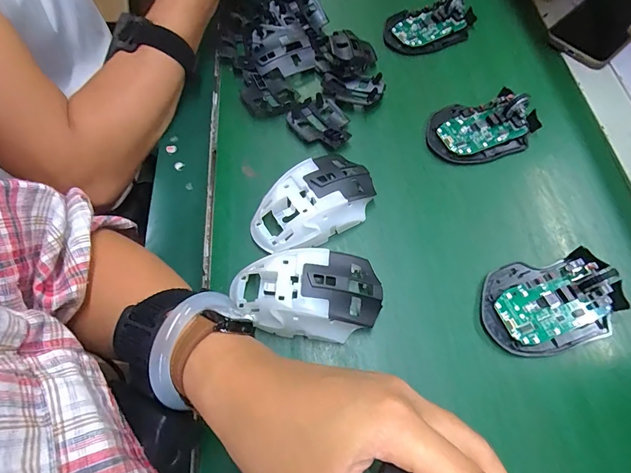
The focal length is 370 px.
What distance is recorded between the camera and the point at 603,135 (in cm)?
38.8

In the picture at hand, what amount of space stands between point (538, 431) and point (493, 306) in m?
0.09

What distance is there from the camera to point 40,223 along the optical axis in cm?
22.9

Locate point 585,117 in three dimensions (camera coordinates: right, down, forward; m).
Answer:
(0.286, -0.126, 0.397)

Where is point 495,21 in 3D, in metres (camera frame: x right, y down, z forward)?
(0.215, -0.257, 0.447)

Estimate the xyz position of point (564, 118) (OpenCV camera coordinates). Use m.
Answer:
(0.261, -0.124, 0.392)

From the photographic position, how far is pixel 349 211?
317mm

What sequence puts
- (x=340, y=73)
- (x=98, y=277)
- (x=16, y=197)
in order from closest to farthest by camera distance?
(x=16, y=197) → (x=98, y=277) → (x=340, y=73)

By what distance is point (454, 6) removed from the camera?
44.2 cm

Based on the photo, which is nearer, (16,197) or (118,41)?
(16,197)

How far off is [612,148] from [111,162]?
0.49 meters

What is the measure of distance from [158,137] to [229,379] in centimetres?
26.6

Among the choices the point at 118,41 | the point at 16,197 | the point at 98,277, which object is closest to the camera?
the point at 16,197

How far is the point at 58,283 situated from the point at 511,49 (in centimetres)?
49.2

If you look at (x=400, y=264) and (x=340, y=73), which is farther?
(x=340, y=73)

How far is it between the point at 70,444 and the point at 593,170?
0.46 metres

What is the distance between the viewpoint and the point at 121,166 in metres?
0.34

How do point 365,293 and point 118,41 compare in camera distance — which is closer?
point 365,293

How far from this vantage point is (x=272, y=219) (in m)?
0.32

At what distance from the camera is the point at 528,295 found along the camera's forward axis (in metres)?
0.30

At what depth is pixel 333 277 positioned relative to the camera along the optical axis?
27.4cm

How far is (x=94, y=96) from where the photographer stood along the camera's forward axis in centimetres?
31.8

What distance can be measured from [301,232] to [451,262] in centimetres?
13.2
